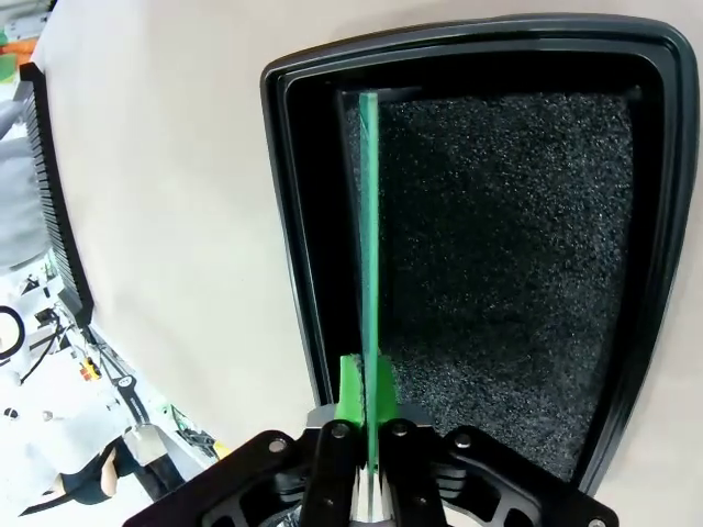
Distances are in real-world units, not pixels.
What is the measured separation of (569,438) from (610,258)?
2.95 inches

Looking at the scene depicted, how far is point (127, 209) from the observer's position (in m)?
0.341

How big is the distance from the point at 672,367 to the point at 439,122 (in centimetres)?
12.0

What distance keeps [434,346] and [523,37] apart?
0.389 ft

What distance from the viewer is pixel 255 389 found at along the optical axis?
29.9cm

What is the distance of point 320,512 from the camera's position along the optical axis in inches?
2.89

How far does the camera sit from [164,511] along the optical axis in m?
0.072

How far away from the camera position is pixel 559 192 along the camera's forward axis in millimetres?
104

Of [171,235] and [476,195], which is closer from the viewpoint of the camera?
[476,195]

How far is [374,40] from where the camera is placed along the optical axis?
0.334ft

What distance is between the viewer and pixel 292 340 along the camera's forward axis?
238mm

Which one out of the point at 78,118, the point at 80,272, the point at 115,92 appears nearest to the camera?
the point at 115,92

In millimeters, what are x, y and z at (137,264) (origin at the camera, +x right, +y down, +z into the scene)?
(-224, -8, 372)

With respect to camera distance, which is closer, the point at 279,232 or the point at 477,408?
the point at 477,408

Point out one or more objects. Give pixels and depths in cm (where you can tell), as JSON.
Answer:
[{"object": "board", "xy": [368, 253]}, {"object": "tray", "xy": [288, 220], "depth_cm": 15.3}]

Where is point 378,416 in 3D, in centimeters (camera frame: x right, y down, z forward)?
(0.8, 4.2, 10.9)

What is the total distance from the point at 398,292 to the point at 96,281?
0.581m

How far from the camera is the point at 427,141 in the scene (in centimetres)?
12.5
